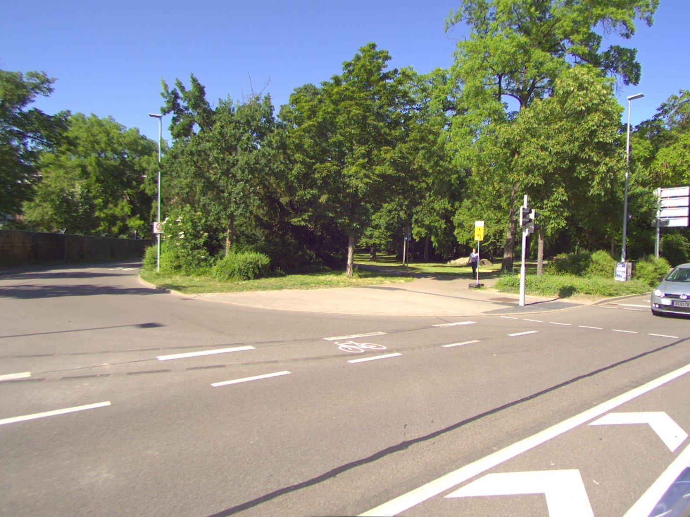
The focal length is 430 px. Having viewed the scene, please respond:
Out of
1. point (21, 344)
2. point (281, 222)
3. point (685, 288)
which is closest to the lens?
point (21, 344)

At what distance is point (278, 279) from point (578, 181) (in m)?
14.1

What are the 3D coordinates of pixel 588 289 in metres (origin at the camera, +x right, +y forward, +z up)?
(9.42, 16.31, -1.16)

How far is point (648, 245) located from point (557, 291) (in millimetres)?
17765

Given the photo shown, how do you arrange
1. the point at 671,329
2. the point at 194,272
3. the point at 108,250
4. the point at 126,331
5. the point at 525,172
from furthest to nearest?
1. the point at 108,250
2. the point at 194,272
3. the point at 525,172
4. the point at 671,329
5. the point at 126,331

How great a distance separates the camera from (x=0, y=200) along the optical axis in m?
27.6

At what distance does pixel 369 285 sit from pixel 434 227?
3290cm

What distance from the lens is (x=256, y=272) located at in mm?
20800

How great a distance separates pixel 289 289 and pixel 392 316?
7568mm

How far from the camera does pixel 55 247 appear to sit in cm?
3323

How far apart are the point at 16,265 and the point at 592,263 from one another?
34.9 meters

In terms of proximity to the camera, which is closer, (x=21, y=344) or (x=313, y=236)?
(x=21, y=344)

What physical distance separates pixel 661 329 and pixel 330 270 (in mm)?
20310

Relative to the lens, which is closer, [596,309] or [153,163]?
[596,309]

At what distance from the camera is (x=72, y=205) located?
40.5 m

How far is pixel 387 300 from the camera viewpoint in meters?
14.0

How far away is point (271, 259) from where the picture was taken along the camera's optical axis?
2273 cm

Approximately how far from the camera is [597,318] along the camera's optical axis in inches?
422

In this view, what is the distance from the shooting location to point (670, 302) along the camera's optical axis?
11.1 metres

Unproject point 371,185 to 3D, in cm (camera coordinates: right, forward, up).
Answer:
(119, 1942, 321)

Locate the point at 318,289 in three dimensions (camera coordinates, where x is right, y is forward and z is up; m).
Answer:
(-1.06, 17.33, -1.21)

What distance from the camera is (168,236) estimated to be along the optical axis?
23.8 meters

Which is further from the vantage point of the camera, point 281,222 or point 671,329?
point 281,222
